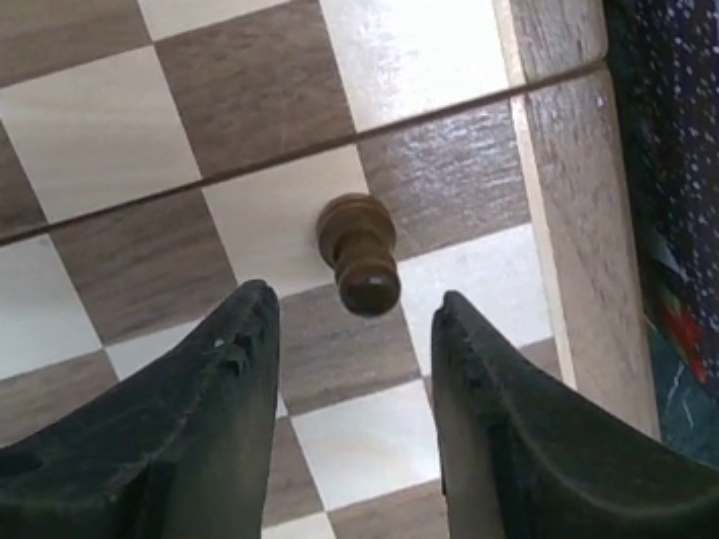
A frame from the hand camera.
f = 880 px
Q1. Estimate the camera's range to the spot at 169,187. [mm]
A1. 167 millimetres

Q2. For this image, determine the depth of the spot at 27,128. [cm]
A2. 15.8 centimetres

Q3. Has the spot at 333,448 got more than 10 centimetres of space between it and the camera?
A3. Yep

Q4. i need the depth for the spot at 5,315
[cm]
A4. 17.5 centimetres

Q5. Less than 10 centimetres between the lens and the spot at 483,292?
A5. Nope

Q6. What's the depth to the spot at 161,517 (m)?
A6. 0.065 metres

